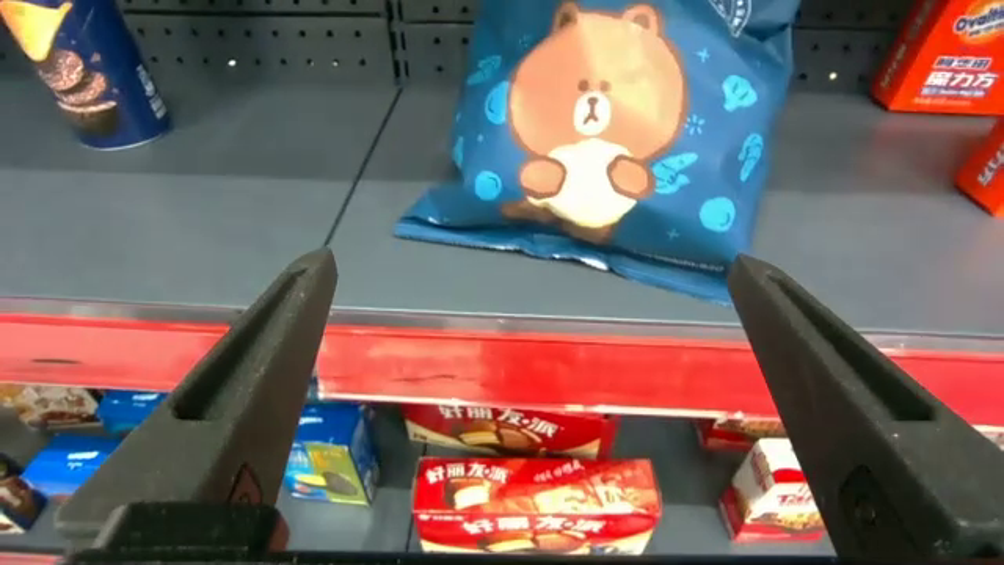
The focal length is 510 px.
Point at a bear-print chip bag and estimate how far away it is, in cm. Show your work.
Position in the image: (622, 99)
Edges: (464, 91), (768, 153)
Size in pixels = sqrt((768 - 464)^2 + (153 - 91)^2) = 310 px
Physical size ≈ 16.7 cm
Depth = focal length * physical size / size in pixels = 510 * 16.7 / 310 = 27.5 cm
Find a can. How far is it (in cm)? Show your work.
Position in the image: (71, 32)
Edges: (49, 86), (130, 38)
Size in pixels = sqrt((130 - 49)^2 + (86 - 38)^2) = 94 px
Physical size ≈ 6.2 cm
Depth = focal length * physical size / size in pixels = 510 * 6.2 / 94 = 33.6 cm
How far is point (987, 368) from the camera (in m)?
0.26
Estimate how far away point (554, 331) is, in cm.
26.2
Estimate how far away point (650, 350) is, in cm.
25.9
